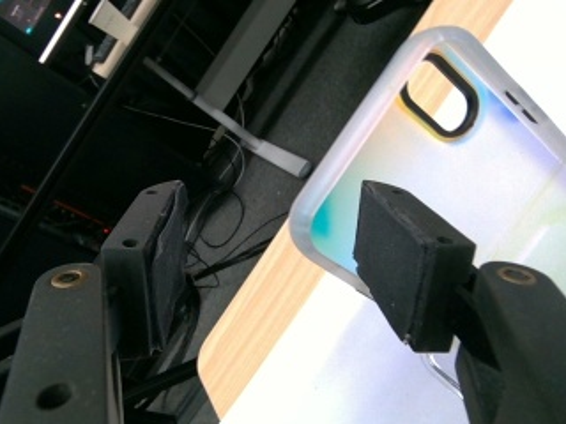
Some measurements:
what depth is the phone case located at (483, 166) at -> 5.0in
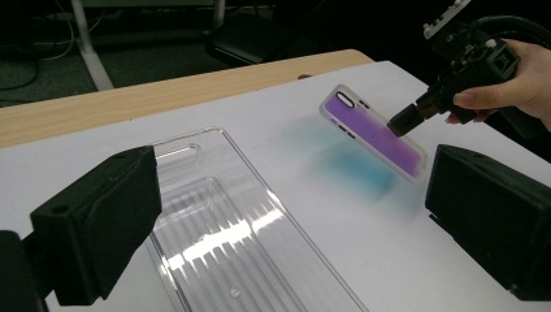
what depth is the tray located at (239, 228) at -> 11.3in
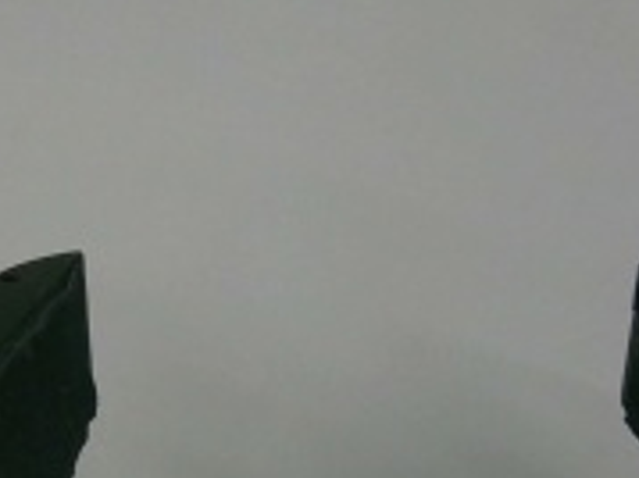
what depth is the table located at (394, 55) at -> 9.8in
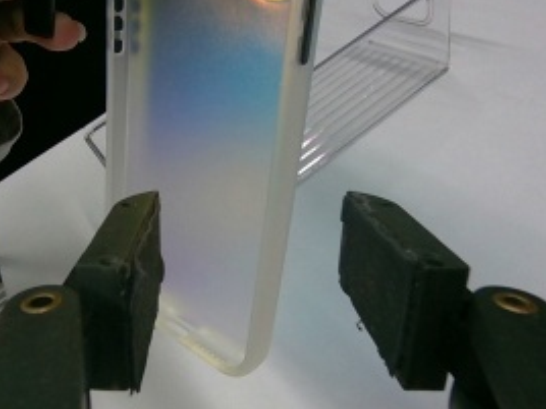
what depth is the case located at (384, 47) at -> 15.3in
